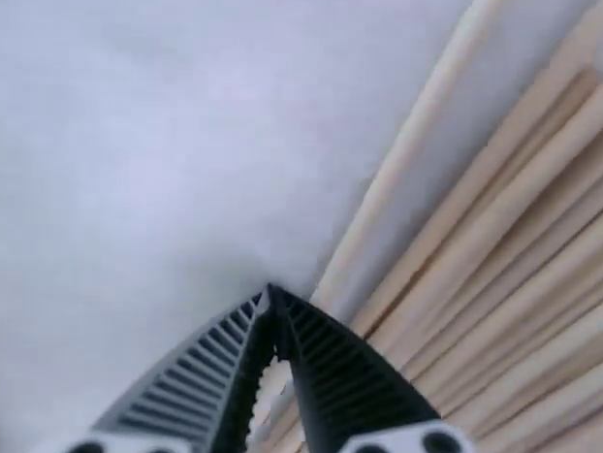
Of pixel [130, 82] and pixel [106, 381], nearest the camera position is pixel [130, 82].
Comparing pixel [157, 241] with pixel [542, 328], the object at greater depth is pixel [542, 328].
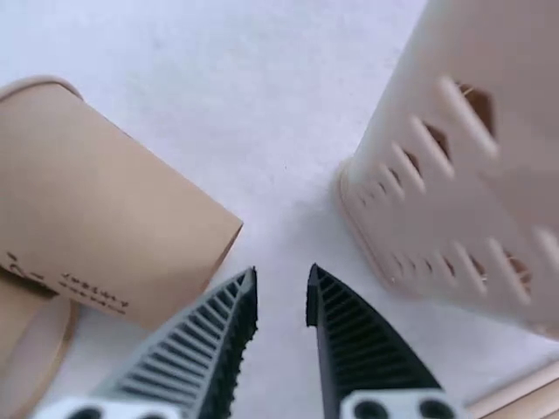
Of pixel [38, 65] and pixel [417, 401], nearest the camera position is pixel [417, 401].
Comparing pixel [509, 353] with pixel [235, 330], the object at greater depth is pixel [509, 353].
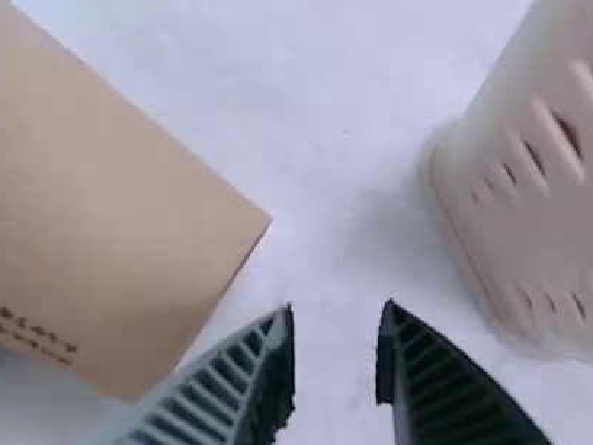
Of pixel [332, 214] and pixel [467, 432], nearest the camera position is pixel [467, 432].
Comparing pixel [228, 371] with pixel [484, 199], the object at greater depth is pixel [484, 199].
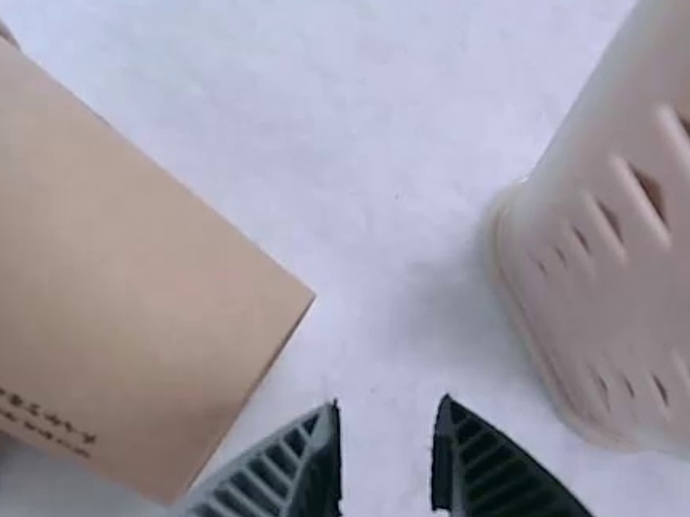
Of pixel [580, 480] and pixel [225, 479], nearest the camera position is pixel [225, 479].
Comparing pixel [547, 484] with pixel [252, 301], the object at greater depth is pixel [252, 301].
